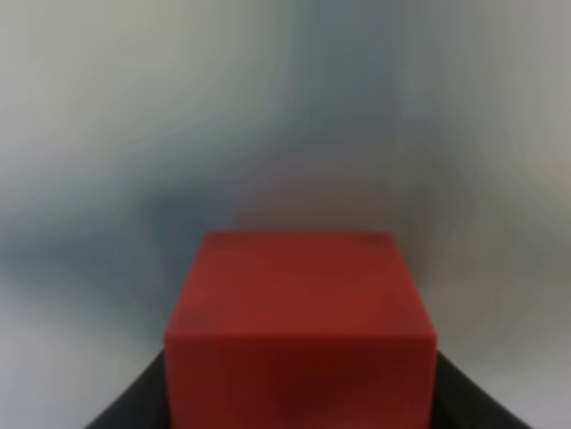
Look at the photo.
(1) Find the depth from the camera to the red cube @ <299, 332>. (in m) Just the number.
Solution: 0.087
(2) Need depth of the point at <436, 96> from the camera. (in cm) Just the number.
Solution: 10.8
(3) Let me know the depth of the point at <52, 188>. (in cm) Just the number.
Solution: 11.9
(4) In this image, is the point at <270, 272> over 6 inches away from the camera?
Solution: No
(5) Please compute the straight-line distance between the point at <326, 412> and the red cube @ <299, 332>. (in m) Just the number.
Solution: 0.015
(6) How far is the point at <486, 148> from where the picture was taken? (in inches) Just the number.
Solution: 4.4
